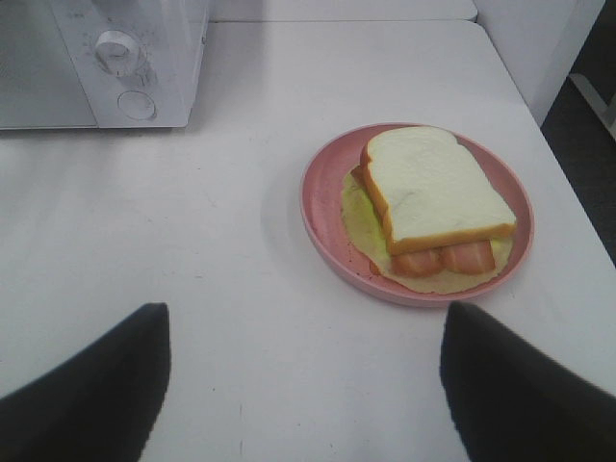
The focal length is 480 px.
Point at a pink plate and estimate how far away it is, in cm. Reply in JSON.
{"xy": [321, 182], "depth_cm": 46.8}
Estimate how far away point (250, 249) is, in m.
0.432
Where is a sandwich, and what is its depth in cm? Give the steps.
Position in the image: (424, 212)
Opposite edges: (370, 139), (474, 286)
Apparent span = sqrt((474 - 370)^2 + (286 - 139)^2) = 180 px
Actual span ≈ 16.1 cm
Depth = focal length * actual span / apparent span = 480 * 16.1 / 180 = 42.9 cm
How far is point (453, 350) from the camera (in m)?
0.113
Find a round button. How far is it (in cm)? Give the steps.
Position in the image: (136, 105)
Opposite edges: (117, 105), (154, 105)
Apparent span = 154 - 117 = 37 px
Actual span ≈ 3.6 cm
Depth = focal length * actual span / apparent span = 480 * 3.6 / 37 = 46.7 cm
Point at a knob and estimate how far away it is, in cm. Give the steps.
Position in the image: (118, 52)
Opposite edges: (102, 68), (132, 39)
Apparent span = sqrt((132 - 102)^2 + (68 - 39)^2) = 42 px
Actual span ≈ 3.8 cm
Depth = focal length * actual span / apparent span = 480 * 3.8 / 42 = 43.4 cm
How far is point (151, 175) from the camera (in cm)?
48.7
